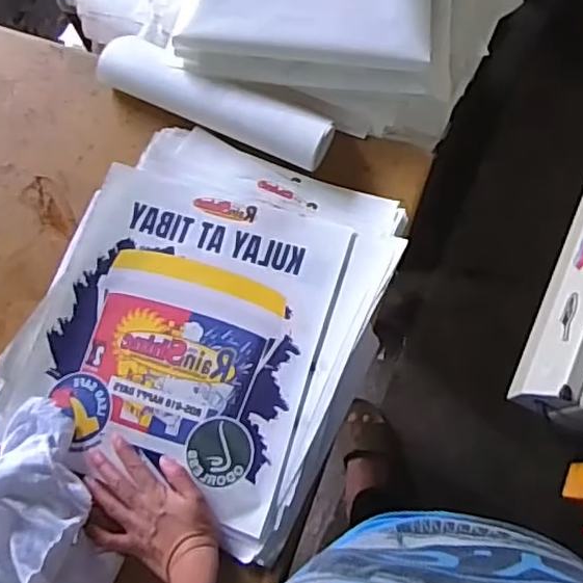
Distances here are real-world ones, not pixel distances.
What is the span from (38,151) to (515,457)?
1058 millimetres

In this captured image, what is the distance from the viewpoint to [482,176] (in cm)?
141.1

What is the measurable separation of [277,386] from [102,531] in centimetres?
23.4

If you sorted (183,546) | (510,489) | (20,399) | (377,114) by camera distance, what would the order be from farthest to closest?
(510,489) → (377,114) → (20,399) → (183,546)

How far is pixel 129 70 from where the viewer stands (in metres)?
0.801

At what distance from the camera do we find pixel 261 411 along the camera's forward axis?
0.696 meters

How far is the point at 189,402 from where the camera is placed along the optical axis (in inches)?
27.62

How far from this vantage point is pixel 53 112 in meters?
0.827

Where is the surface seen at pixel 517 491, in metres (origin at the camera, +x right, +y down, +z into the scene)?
(0.453, 0.400, 1.289)

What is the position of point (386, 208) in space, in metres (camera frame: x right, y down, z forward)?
(0.111, -0.098, 0.742)

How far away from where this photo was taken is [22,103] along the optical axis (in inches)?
32.89

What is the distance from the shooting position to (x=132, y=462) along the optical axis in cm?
68.3

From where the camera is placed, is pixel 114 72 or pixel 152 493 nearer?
pixel 152 493

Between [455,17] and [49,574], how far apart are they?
79.2 cm

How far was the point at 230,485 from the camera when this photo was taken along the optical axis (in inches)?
26.66

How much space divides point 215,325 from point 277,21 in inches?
15.10

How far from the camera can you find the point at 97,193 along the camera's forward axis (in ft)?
2.551

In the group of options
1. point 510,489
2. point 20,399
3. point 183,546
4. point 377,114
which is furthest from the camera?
point 510,489

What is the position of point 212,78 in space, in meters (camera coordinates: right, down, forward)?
(-0.099, -0.268, 0.787)

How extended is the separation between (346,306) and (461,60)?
0.357 metres

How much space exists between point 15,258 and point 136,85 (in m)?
0.266

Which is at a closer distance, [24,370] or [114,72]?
[24,370]

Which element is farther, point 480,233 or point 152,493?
point 480,233
